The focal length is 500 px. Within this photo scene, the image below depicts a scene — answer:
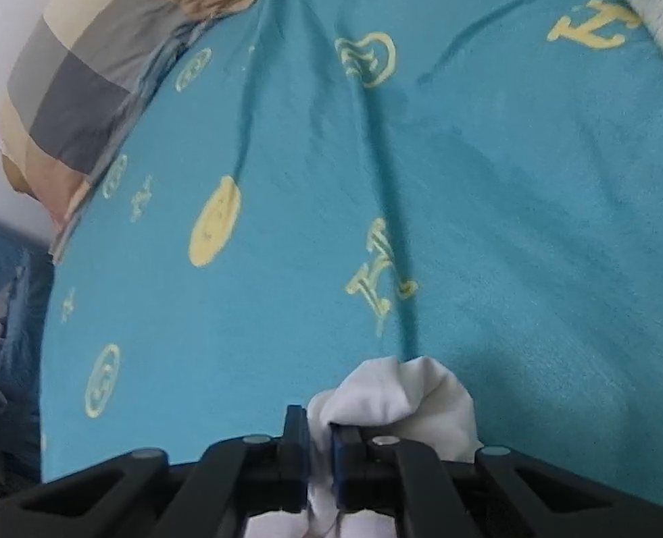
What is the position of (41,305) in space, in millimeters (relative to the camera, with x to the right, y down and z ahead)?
(-599, 68, 916)

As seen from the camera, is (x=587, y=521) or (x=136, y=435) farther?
(x=136, y=435)

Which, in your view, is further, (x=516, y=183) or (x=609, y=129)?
(x=516, y=183)

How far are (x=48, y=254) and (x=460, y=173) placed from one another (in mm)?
1165

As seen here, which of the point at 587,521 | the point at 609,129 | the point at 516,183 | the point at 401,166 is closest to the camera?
the point at 587,521

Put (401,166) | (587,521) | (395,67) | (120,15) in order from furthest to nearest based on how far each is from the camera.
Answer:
(120,15) → (395,67) → (401,166) → (587,521)

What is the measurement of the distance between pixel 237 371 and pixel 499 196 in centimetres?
17.5

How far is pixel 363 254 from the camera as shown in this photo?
0.827ft

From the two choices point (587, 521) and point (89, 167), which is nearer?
point (587, 521)

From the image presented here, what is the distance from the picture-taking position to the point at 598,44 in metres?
0.209

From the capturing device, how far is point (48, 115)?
0.754 metres

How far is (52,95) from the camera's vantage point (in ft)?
2.456

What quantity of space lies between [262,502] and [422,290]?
14.8 centimetres

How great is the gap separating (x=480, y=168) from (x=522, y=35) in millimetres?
89

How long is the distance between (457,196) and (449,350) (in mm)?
83

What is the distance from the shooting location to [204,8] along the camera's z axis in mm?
692

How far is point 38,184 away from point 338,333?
80.6 cm

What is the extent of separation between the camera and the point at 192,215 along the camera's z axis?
41.9 cm

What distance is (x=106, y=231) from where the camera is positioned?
0.603 metres

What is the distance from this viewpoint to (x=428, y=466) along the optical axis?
3.40 inches

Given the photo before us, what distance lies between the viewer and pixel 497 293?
0.664ft

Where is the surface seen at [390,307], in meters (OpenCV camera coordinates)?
(0.026, 0.017, 0.222)

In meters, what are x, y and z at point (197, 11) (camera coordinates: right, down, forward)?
(-0.206, -0.408, 0.697)
